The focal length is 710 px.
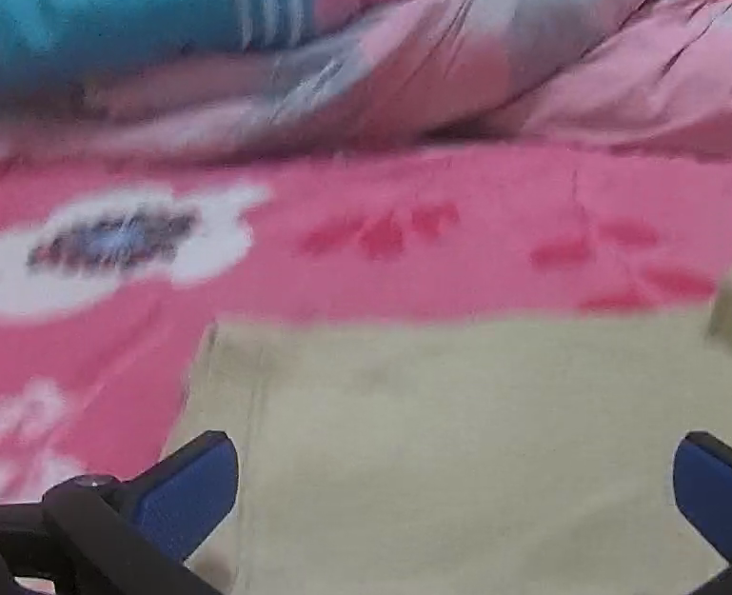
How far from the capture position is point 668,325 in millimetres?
284

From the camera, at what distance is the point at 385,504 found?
0.636ft

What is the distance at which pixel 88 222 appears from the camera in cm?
54.1

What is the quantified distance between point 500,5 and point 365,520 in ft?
1.981

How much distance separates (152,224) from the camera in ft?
1.720

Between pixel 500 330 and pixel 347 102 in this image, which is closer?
pixel 500 330

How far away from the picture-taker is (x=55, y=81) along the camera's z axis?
672mm

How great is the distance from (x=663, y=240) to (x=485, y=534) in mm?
339

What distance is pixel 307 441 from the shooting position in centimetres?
21.9

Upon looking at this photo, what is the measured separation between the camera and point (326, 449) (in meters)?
0.216

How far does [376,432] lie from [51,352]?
0.200 meters

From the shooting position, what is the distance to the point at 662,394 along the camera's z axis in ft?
0.775

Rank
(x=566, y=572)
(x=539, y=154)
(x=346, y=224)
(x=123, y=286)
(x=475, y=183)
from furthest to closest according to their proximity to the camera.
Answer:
(x=539, y=154)
(x=475, y=183)
(x=346, y=224)
(x=123, y=286)
(x=566, y=572)

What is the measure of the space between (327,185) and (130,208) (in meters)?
0.167

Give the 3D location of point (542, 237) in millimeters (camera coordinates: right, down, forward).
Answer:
(118, -40, 466)

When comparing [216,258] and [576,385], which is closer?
[576,385]

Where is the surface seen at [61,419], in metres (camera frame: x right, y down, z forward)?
(-0.129, 0.051, 0.277)

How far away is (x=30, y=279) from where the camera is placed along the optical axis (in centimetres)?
44.0

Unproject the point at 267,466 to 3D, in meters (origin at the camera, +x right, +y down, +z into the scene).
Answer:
(-0.030, 0.050, 0.208)

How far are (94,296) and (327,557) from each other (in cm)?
28.7

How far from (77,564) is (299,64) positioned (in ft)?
2.060

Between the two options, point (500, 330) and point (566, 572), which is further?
point (500, 330)

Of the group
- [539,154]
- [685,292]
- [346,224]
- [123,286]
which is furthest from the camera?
[539,154]
